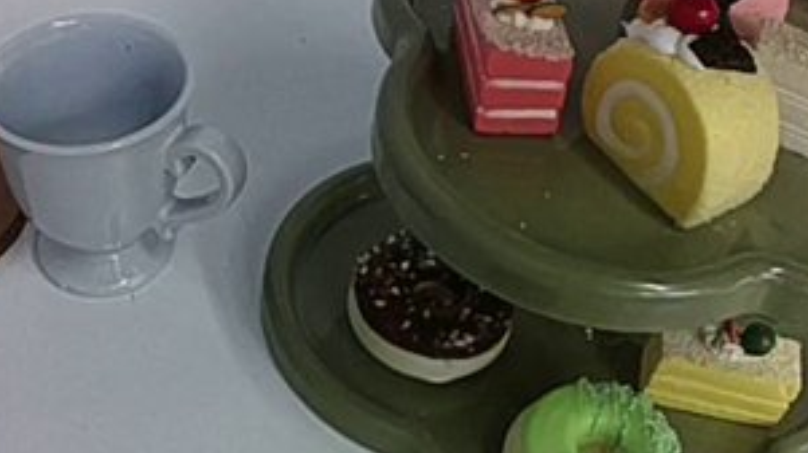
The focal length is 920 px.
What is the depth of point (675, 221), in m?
0.27
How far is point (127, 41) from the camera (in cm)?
35.3
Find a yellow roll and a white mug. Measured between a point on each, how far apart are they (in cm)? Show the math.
Yellow roll: pixel (696, 135), depth ≈ 24.9 cm
White mug: pixel (87, 95), depth ≈ 35.9 cm
Difference in the image plane ≈ 22.4 cm
Depth difference = 35.9 - 24.9 = 11.0 cm
Total distance = sqrt(difference in the image plane^2 + depth difference^2) = sqrt(22.4^2 + 11.0^2) = 25.0 cm
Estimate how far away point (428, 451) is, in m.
0.35
